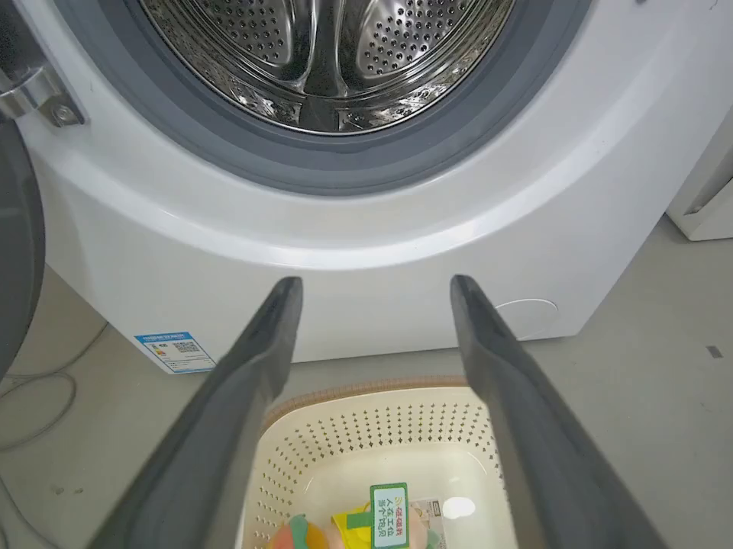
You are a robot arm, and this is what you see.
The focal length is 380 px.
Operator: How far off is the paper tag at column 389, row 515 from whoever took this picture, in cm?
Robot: Roughly 33.7cm.
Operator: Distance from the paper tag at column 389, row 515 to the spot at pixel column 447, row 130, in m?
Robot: Roughly 0.342m.
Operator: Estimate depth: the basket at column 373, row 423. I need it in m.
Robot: Roughly 0.429m.
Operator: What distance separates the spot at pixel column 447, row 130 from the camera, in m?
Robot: Roughly 0.312m.
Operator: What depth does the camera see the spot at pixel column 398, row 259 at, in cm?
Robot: Roughly 38.8cm.
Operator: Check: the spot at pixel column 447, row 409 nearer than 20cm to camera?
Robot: No.
